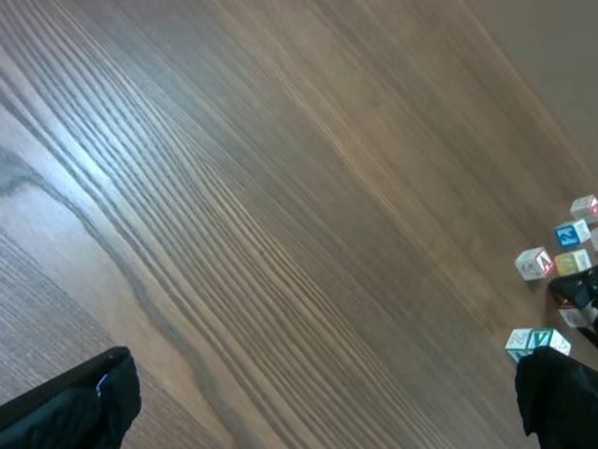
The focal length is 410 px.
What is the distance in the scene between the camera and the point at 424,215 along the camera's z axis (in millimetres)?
458

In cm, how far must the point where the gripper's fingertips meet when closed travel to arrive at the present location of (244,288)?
27.2

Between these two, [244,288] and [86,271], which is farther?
[244,288]

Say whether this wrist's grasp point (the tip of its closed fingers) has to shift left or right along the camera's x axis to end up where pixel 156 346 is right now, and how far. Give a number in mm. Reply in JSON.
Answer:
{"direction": "left", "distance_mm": 117}

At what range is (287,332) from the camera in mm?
363

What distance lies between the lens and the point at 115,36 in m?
0.38

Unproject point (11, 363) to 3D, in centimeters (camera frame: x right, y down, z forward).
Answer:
(-19.3, 9.4, 28.9)

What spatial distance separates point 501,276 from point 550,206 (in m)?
0.16

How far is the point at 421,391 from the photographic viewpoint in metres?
0.40

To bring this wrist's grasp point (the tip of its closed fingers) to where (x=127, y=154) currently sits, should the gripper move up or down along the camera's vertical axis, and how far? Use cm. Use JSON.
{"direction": "up", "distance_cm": 9.3}

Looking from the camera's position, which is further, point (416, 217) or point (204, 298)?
point (416, 217)

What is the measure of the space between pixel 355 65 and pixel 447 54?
169 mm

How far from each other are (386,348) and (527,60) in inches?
19.74

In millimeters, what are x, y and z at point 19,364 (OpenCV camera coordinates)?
(-189, 95, 290)

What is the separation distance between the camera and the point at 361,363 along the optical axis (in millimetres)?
382

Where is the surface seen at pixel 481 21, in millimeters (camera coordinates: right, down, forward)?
(285, -316, 604)

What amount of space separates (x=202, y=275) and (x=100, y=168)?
11.8 centimetres

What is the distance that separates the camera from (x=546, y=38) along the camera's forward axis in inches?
21.91

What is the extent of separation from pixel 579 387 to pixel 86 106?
1.255ft

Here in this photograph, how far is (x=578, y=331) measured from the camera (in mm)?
508

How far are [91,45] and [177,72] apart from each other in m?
0.07

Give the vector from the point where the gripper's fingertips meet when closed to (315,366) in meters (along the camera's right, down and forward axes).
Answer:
(0.008, 0.094, 0.270)

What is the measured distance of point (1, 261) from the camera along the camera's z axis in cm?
30.2

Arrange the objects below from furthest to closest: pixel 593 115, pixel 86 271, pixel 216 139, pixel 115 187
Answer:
pixel 593 115 → pixel 216 139 → pixel 115 187 → pixel 86 271

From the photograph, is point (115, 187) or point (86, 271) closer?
point (86, 271)

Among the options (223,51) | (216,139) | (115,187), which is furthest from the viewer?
(223,51)

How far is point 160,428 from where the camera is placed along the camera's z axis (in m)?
0.31
